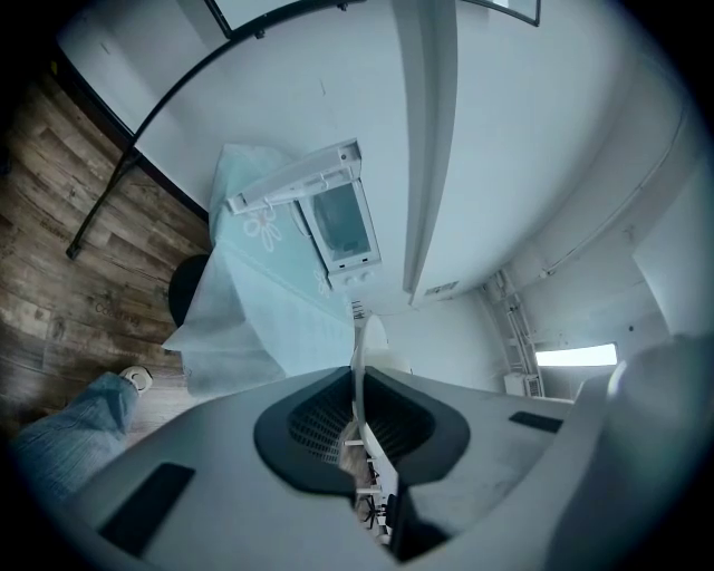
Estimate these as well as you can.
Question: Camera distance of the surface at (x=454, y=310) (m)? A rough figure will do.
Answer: 3.17 meters

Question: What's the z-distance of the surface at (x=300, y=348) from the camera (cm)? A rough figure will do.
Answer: 41 centimeters

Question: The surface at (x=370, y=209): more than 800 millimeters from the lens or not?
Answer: Yes

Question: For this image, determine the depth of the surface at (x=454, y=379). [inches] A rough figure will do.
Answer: 103 inches

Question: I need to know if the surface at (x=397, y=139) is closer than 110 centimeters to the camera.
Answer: Yes

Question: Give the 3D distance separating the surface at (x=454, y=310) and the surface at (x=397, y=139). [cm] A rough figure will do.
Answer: 333 centimeters

